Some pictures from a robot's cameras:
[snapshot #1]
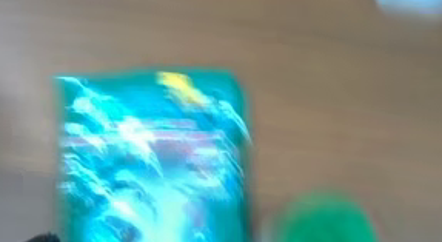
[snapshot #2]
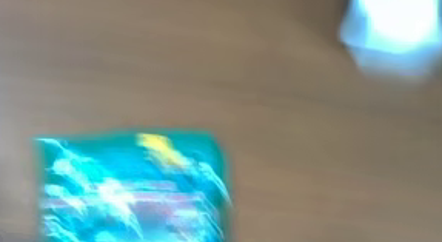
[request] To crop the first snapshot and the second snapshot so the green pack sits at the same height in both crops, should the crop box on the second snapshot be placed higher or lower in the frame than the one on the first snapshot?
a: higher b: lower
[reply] b
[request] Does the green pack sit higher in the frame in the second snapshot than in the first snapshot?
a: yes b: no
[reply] b
